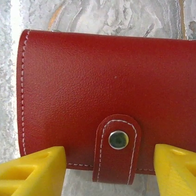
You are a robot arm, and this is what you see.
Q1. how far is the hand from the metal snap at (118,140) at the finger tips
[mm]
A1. 12 millimetres

